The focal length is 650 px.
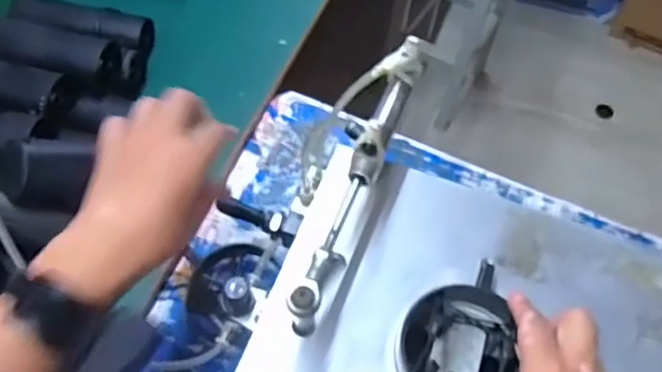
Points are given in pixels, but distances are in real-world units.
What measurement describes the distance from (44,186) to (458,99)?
131.7 centimetres

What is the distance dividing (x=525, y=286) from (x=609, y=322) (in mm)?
69

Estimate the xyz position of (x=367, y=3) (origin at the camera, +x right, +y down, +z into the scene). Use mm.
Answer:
(89, -442, 1571)

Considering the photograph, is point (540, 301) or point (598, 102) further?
point (598, 102)

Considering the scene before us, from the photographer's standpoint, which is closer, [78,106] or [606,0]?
[78,106]

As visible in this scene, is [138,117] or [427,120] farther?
[427,120]

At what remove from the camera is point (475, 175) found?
767mm

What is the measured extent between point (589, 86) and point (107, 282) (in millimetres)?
1715

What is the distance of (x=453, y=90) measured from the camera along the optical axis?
1606mm

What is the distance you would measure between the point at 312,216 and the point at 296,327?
0.095 meters

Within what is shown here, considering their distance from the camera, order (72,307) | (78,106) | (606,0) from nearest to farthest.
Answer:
(72,307) < (78,106) < (606,0)

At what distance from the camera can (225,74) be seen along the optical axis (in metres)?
0.803

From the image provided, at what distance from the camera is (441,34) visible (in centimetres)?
200.8

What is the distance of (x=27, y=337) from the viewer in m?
0.388

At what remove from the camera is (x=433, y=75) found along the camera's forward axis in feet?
5.826

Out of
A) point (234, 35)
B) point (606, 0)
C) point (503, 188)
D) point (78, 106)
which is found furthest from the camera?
point (606, 0)

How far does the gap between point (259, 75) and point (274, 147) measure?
0.102 metres

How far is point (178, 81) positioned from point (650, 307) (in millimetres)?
561

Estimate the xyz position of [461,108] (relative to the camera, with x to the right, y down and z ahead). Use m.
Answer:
(0.350, -0.208, 1.733)

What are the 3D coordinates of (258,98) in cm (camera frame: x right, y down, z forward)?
(-8.8, -10.6, 78.6)

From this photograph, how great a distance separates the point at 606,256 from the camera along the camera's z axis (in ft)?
1.742

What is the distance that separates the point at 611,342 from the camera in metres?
0.494

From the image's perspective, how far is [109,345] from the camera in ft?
1.286
